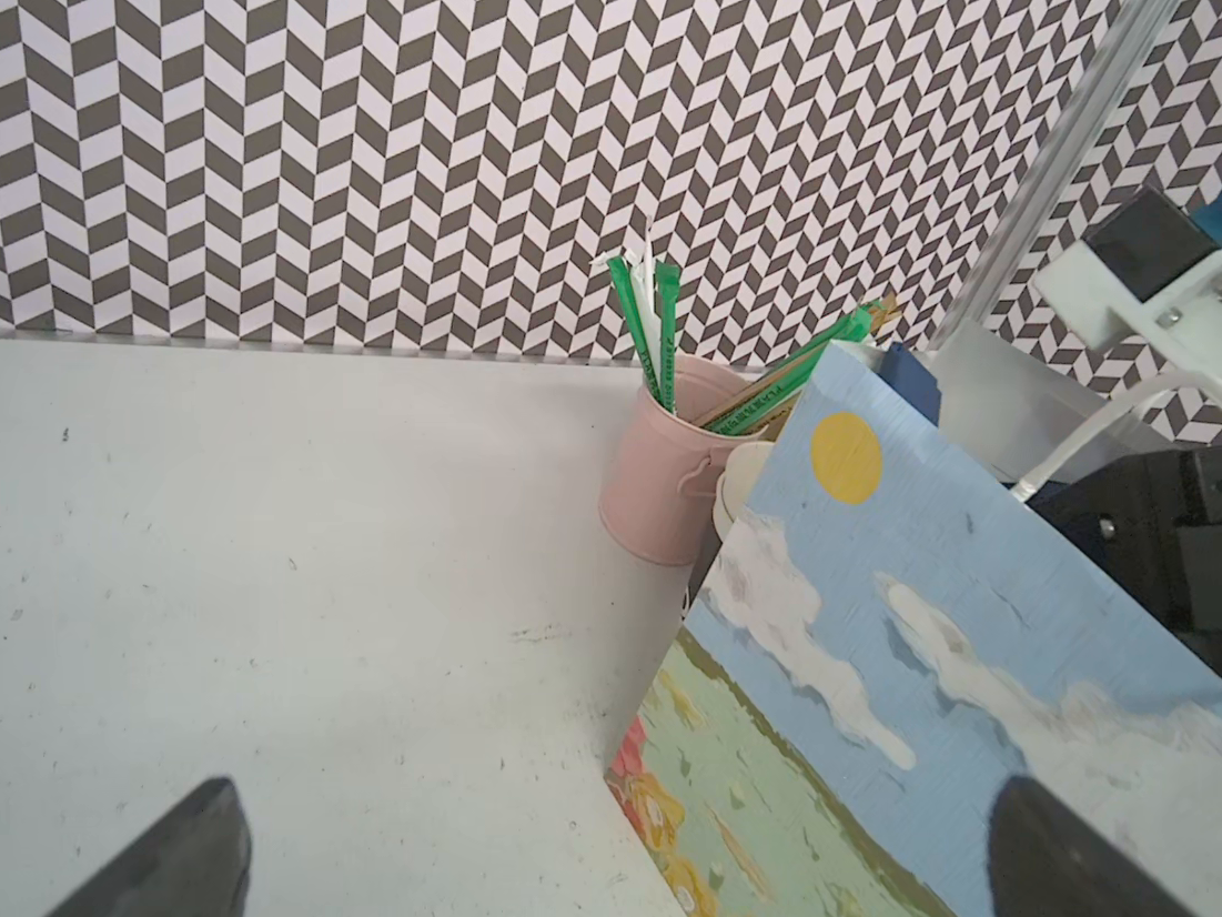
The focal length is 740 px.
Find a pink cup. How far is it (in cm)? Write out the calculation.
Position in the image: (665, 470)
Endpoints: (639, 556), (715, 362)
Apparent size = sqrt((715 - 639)^2 + (556 - 362)^2) = 208 px
Real size ≈ 15.5 cm
Distance = focal length * real size / apparent size = 740 * 15.5 / 208 = 55.1 cm
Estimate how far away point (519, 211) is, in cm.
65.6
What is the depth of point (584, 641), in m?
0.474
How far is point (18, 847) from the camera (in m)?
0.307
